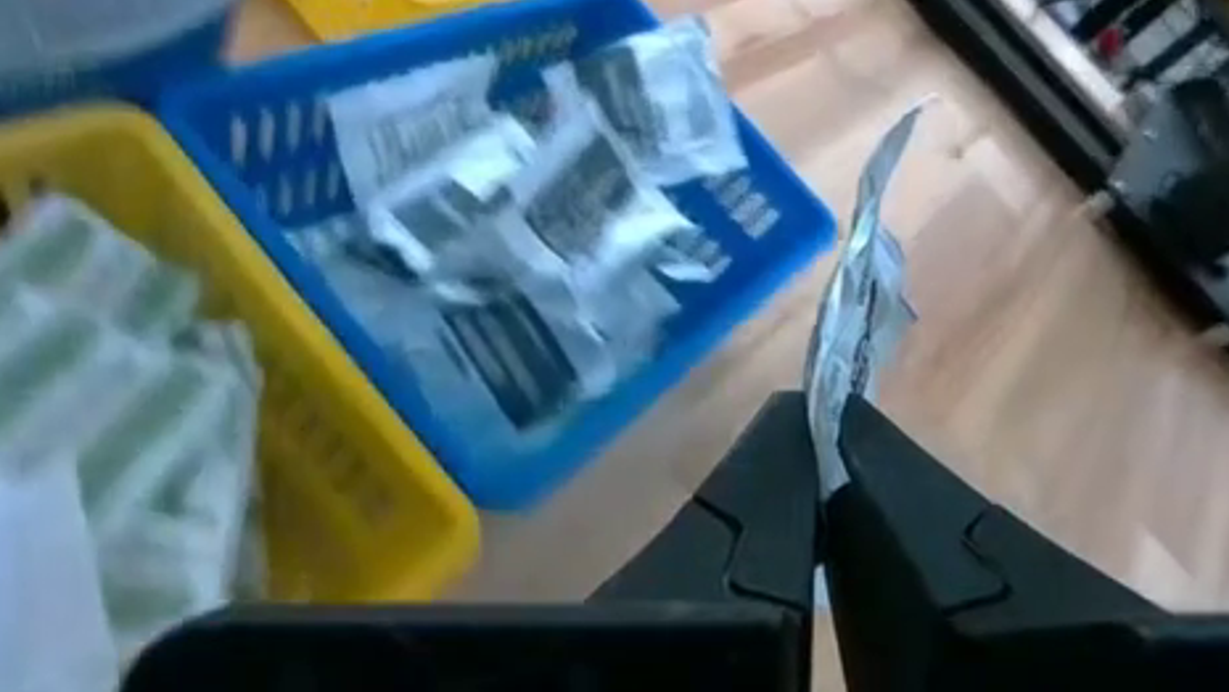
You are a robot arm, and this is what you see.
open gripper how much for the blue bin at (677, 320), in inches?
4.4 in

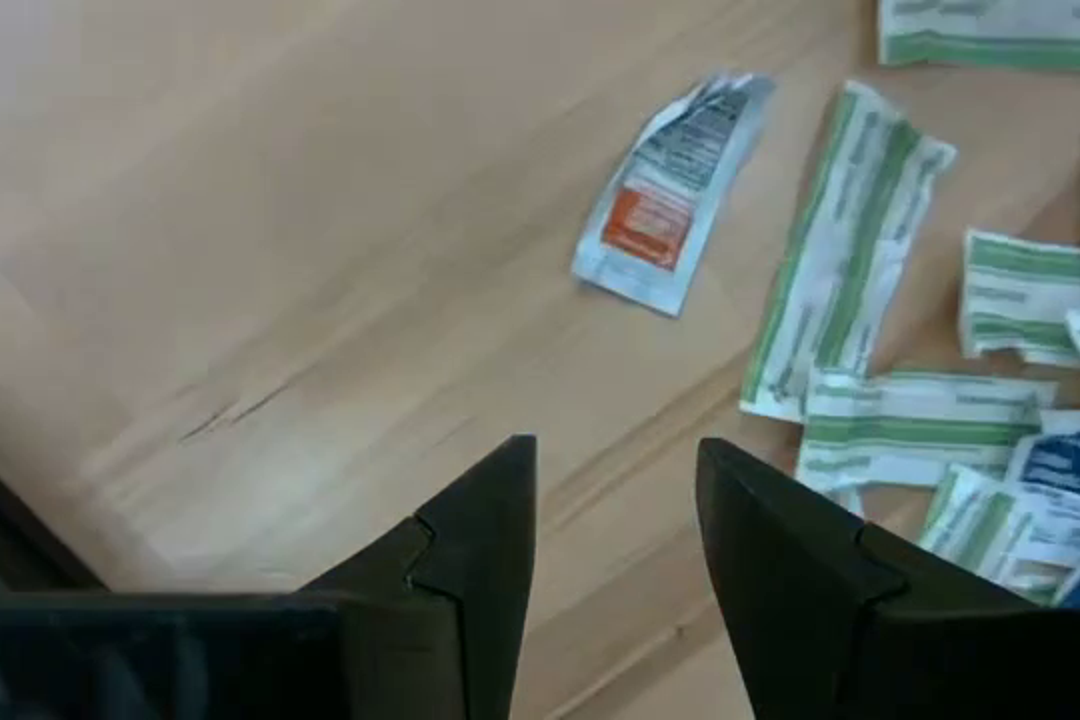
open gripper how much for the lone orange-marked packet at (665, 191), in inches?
1.1 in

